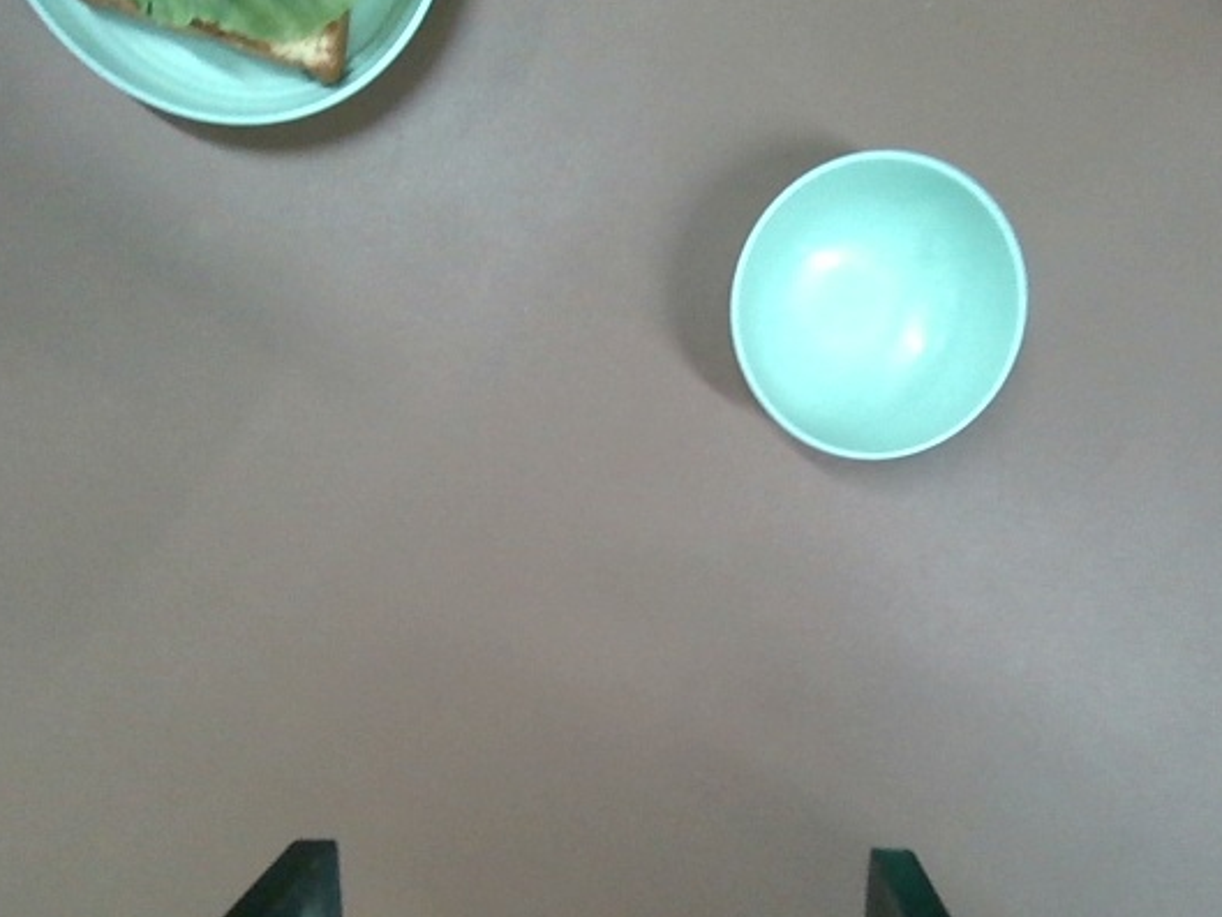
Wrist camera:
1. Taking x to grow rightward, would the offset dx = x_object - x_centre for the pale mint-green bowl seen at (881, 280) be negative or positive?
positive
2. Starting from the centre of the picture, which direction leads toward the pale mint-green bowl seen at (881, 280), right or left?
right
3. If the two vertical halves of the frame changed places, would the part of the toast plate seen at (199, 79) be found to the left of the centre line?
no
